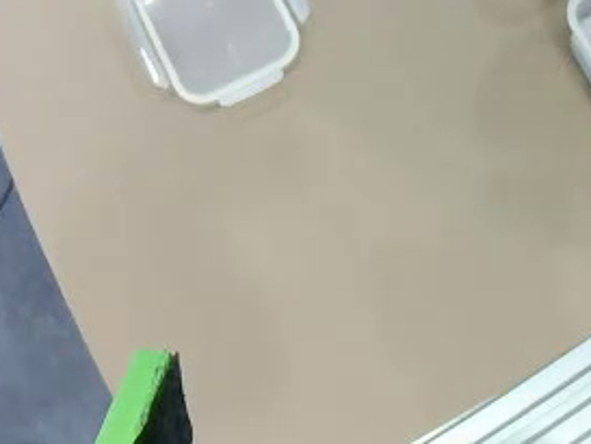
straight-line distance the surface at (314, 278) to the surface at (163, 29) (millimetres)	286
farther object (the surface at (7, 315) | the surface at (314, 278))	surface at (7, 315)
the surface at (163, 29)/the surface at (5, 297) closer to camera	surface at (163, 29)
depth of the surface at (559, 280) (millimetres)	683
straight-line distance the surface at (470, 219) to the surface at (5, 297) (millimetres)	1273
point-to-point distance the surface at (559, 280)–the surface at (7, 315) (millimetres)	1324
